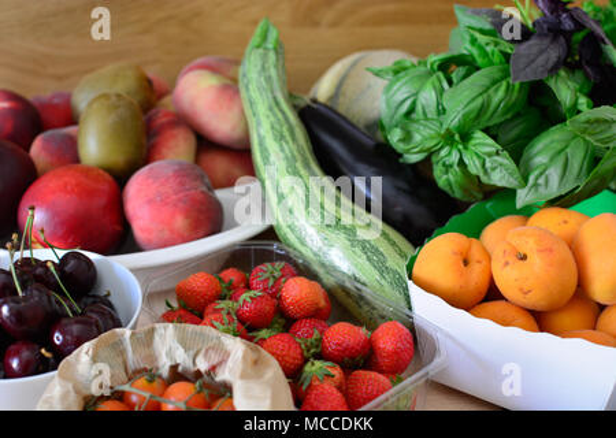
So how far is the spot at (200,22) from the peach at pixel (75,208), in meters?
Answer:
Roughly 0.322 m in a straight line.
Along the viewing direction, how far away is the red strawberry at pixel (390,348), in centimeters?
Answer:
Its depth is about 53.5 cm.
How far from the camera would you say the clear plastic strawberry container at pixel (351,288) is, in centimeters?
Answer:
60.1 cm or so.
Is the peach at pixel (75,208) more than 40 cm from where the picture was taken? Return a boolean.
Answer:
true
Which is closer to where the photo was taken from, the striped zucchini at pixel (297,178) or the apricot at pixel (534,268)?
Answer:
the apricot
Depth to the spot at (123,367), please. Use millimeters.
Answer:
Approximately 494 mm.
